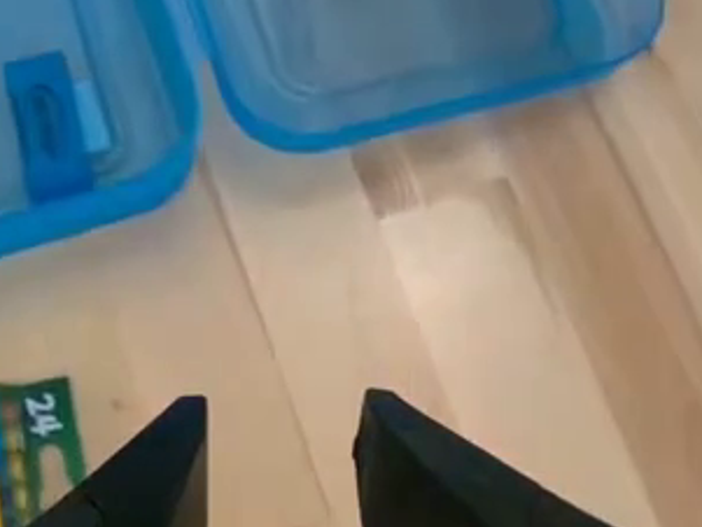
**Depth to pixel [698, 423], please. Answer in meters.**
0.241

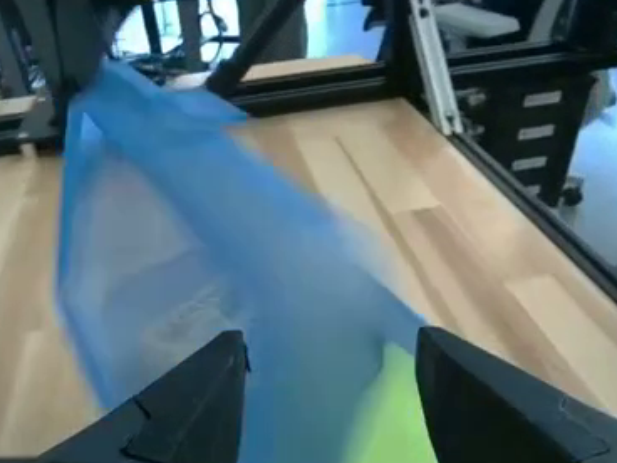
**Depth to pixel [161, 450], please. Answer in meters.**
0.059

